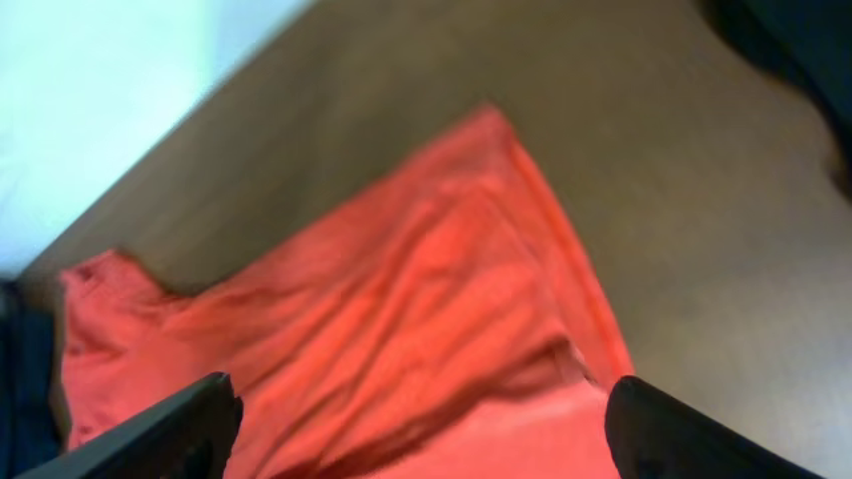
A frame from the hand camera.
Q1. How long is a straight line from the fingertips to the red fabric at (x=421, y=312) (centimetres)?
A1. 27.2 cm

